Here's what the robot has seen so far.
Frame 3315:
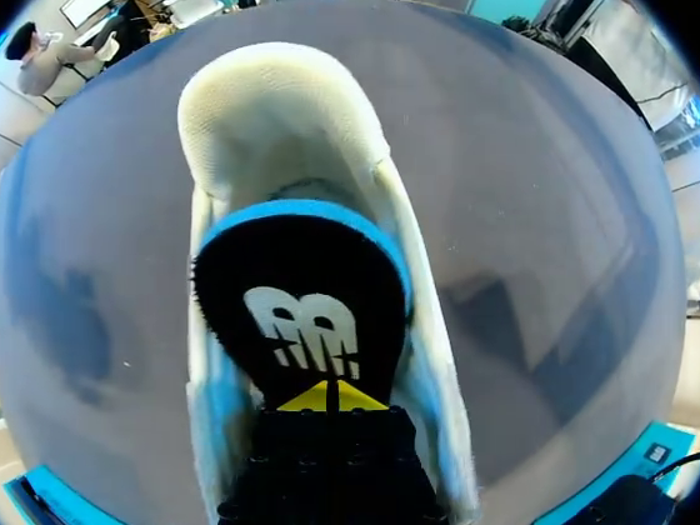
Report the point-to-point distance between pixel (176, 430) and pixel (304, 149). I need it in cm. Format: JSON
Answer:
{"result_cm": 20.5}
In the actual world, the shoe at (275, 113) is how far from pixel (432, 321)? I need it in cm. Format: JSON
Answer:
{"result_cm": 6.5}
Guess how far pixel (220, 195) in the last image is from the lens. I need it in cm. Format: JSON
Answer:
{"result_cm": 6.7}
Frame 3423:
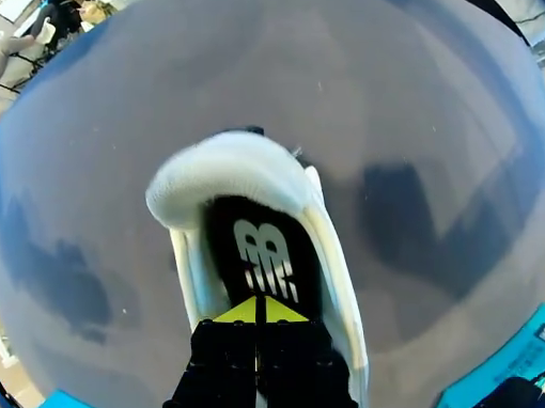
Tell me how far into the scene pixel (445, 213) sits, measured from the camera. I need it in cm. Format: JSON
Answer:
{"result_cm": 16.8}
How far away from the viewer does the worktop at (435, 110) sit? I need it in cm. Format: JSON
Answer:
{"result_cm": 16.7}
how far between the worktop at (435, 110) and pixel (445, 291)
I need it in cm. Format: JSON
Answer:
{"result_cm": 18.1}
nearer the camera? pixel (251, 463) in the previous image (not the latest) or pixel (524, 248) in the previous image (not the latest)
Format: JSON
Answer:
{"result": "pixel (251, 463) in the previous image (not the latest)"}
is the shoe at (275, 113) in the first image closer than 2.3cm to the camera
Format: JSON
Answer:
{"result": false}
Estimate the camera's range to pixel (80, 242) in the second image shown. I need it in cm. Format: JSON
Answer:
{"result_cm": 17.6}
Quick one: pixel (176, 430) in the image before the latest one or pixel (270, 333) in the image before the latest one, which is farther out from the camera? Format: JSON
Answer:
{"result": "pixel (176, 430) in the image before the latest one"}
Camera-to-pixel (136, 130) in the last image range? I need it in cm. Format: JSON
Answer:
{"result_cm": 17.3}
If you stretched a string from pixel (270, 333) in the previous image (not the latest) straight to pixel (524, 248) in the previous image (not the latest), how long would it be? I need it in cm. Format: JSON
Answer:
{"result_cm": 18.2}
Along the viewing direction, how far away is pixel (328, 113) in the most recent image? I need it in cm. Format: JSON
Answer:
{"result_cm": 17.0}
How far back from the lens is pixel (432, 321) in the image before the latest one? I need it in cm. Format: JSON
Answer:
{"result_cm": 6.9}
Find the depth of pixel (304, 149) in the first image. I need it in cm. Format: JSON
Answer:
{"result_cm": 6.4}
